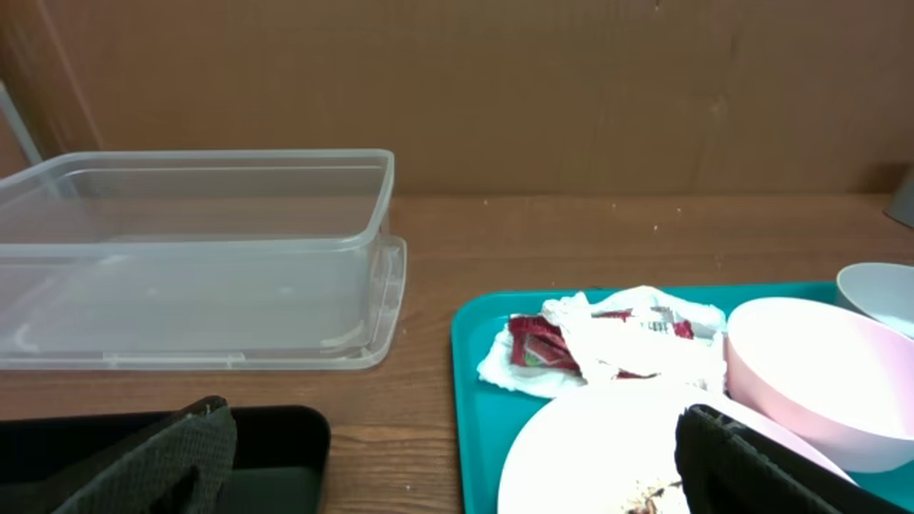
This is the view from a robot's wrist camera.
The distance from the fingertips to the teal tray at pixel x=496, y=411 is 217 mm.
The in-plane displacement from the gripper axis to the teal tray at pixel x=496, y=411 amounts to 25 mm to the right and 149 mm down.
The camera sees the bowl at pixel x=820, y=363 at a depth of 321 mm.
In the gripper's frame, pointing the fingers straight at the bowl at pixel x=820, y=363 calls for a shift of 254 mm to the right and 135 mm down.
